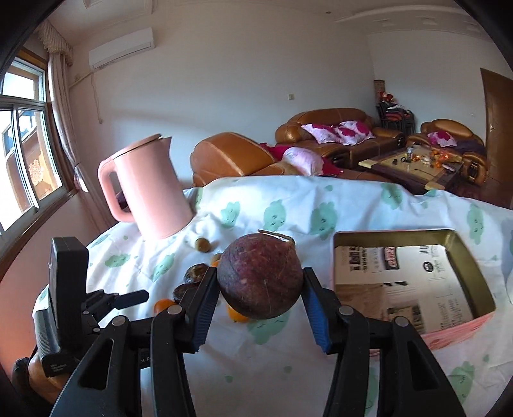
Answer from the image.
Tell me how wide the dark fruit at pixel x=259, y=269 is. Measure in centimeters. ~4.5 centimetres
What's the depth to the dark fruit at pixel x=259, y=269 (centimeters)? ~9.3 centimetres
